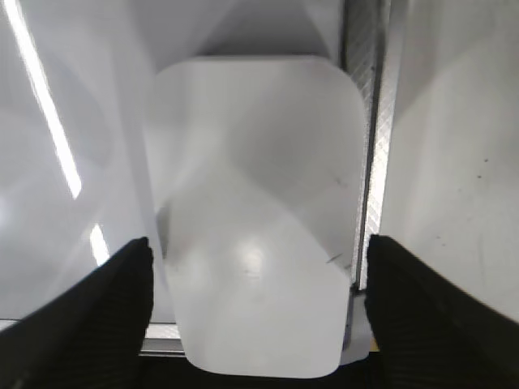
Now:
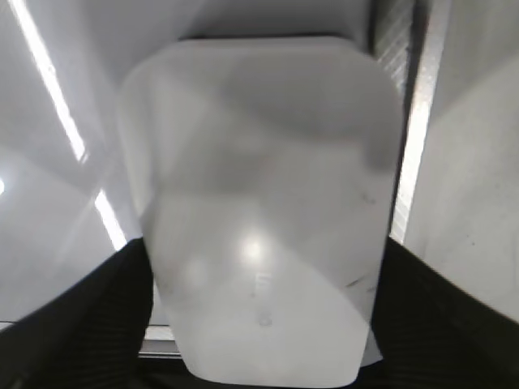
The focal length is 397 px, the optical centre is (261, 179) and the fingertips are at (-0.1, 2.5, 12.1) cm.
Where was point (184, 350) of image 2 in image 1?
[185, 337]
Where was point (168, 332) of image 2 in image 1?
[168, 331]
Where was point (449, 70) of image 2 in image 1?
[406, 84]
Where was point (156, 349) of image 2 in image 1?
[156, 348]
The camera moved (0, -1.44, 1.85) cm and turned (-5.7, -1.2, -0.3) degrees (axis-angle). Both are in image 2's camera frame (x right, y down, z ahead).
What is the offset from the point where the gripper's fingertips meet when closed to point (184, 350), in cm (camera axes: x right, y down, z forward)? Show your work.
Match in image 1: (185, 337)
Lens distortion: small
Corrected for the turn = (185, 337) rotated by (5.7, 1.2, 0.3) degrees = (195, 292)
Parallax in y = 292 - 350 = -58 px
Pixels from centre = 292 - 179 = 113 px
Depth = (focal length · move down - pixels from centre · move ahead) / parallax = (397 · (-1.44) - 113 · 1.85) / (-58) = (-571.68 - 209.05) / (-58) = -780.73 / (-58) = 13.5 cm
Right of the camera = (x - centre x) · depth / focal length = (184 - 261) · 13.5 / 397 = -2.6 cm
Down from the camera = (y - centre y) · depth / focal length = (350 - 179) · 13.5 / 397 = 5.8 cm
From the fingertips = (right, down, depth) - fingertips = (-2.6, 5.8, 13.5) - (-0.1, 2.5, 12.1) = (-2.5, 3.3, 1.4) cm
Between the fingers? no
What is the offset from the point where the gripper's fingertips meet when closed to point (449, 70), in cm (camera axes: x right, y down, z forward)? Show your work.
Match in image 1: (406, 84)
Lens distortion: small
Corrected for the turn = (406, 84) rotated by (5.7, 1.2, 0.3) degrees = (421, 41)
Parallax in y = 41 - 70 = -29 px
Pixels from centre = 41 - 179 = -138 px
Depth = (focal length · move down - pixels from centre · move ahead) / parallax = (397 · (-1.44) - (-138) · 1.85) / (-29) = (-571.68 - (-255.3)) / (-29) = -316.38 / (-29) = 10.9 cm
Right of the camera = (x - centre x) · depth / focal length = (449 - 261) · 10.9 / 397 = 5.2 cm
Down from the camera = (y - centre y) · depth / focal length = (70 - 179) · 10.9 / 397 = -3.0 cm
From the fingertips = (right, down, depth) - fingertips = (5.2, -3.0, 10.9) - (-0.1, 2.5, 12.1) = (5.3, -5.5, -1.2) cm
Between the fingers? no
